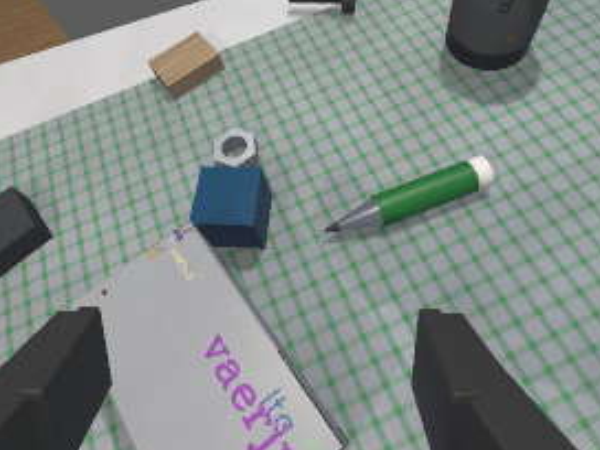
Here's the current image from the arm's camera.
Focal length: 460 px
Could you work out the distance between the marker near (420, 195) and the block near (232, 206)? Estimated: 10.1 cm.
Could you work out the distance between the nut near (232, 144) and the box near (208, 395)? Estimated: 16.1 cm.
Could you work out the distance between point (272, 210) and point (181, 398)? Estimated: 12.3 cm.
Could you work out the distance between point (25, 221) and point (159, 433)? Estimated: 16.5 cm.
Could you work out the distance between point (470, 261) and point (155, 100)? Estimated: 23.5 cm.
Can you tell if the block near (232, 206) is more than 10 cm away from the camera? Yes
